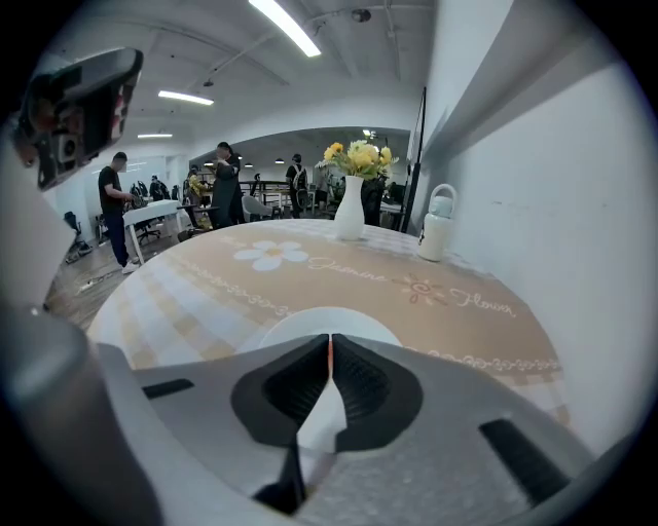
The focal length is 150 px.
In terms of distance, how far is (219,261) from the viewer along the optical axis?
1.012 feet

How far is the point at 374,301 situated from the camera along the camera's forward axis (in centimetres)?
24.2

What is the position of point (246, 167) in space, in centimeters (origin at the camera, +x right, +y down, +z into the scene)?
(-308.5, -339.0, 477.4)

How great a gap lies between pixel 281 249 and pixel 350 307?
0.260 m

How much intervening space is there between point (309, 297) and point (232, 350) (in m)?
0.131

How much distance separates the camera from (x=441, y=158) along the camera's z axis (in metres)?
1.218

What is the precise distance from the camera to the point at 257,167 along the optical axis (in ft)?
15.207

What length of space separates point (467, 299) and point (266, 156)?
231.48 inches

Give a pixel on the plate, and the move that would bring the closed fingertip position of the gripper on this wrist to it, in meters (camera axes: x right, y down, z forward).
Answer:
(305, 322), offset (-0.024, 0.022, 0.076)

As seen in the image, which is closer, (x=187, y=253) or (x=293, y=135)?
(x=187, y=253)

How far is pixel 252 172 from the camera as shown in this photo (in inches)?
187.90

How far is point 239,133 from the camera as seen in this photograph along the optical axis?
3.082 metres

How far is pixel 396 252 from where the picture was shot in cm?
46.0

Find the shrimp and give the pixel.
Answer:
(330, 352)

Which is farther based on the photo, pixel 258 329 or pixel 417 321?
pixel 417 321

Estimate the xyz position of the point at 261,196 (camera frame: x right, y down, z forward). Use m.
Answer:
(-1.911, -1.772, 3.915)

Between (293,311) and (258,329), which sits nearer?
(258,329)

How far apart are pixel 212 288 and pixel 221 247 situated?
0.667 ft

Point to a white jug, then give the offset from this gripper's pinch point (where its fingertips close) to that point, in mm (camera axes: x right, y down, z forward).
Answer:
[437, 237], offset (309, -118, 283)

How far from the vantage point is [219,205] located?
139.6 cm
